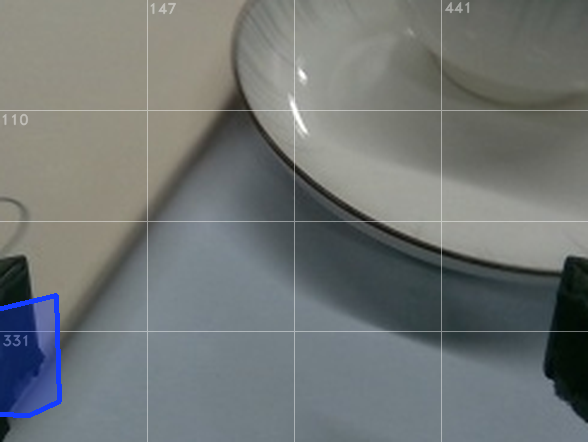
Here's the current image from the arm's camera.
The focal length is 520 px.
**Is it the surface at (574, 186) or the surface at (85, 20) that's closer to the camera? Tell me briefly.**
Closer: the surface at (574, 186)

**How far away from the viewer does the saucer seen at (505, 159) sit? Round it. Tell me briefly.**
Its depth is about 19 cm.

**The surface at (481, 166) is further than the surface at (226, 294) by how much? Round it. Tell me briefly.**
By about 3 cm.

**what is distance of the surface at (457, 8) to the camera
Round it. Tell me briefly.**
Approximately 16 cm.

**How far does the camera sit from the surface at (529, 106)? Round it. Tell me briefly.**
The depth is 21 cm.

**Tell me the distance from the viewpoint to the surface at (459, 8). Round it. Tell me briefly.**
Approximately 16 cm.

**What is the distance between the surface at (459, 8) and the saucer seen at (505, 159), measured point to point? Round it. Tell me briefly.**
Looks like 6 cm.

